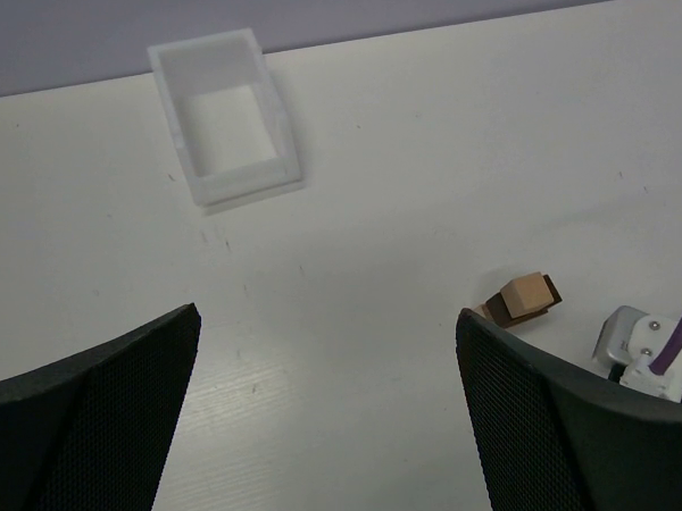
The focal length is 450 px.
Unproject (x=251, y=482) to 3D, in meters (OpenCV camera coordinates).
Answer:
(-0.083, 0.212, 0.411)

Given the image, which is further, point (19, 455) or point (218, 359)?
point (218, 359)

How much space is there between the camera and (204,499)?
1.320 feet

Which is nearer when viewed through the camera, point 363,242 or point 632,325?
point 632,325

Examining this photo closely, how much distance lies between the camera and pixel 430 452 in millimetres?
433

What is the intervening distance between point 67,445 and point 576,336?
518 mm

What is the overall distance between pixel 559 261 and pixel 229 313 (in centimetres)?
38.5

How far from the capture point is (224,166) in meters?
0.531

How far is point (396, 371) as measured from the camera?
46.0 centimetres

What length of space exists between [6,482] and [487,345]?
102mm

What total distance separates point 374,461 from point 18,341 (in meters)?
0.374

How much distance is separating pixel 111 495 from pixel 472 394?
0.094 m

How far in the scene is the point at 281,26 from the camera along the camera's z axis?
570mm

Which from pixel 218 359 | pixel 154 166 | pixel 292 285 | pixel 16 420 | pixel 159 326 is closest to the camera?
pixel 16 420

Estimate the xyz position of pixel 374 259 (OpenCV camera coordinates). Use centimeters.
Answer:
(3.8, 0.5, 50.6)

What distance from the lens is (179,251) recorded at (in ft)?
1.609

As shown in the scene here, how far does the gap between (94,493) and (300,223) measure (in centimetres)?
43.6

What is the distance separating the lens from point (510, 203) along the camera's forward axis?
0.548m

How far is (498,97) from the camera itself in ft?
2.004

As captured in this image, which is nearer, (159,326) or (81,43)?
(159,326)

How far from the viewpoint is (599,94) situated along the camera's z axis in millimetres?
629

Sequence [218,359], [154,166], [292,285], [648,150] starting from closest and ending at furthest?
[218,359], [292,285], [154,166], [648,150]

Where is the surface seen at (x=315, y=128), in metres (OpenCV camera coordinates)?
(-0.032, -0.161, 0.566)
